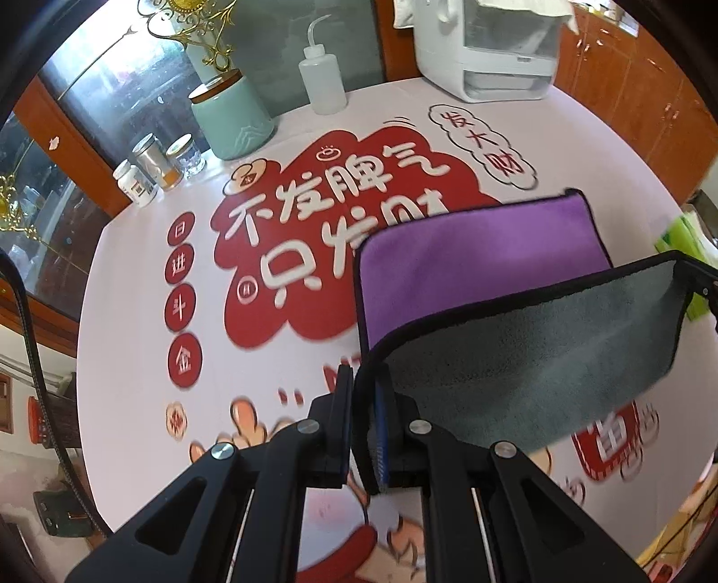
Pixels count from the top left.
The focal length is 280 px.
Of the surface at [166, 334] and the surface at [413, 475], the surface at [413, 475] is higher.
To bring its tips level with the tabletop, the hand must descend 9.5 centimetres.
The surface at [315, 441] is 14.9 centimetres above the tabletop.
